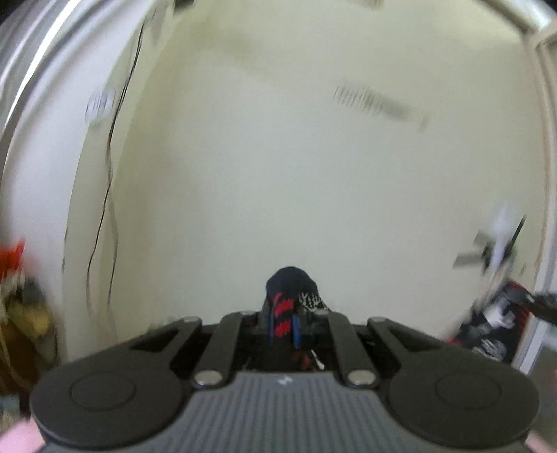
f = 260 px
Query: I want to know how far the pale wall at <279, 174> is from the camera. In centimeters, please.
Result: 58.6
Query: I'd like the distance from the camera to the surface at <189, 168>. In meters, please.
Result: 0.580
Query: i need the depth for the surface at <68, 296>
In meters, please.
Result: 0.448
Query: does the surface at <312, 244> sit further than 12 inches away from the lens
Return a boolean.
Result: True
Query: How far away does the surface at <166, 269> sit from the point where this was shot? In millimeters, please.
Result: 591
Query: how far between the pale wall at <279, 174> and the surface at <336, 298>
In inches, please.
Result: 12.6
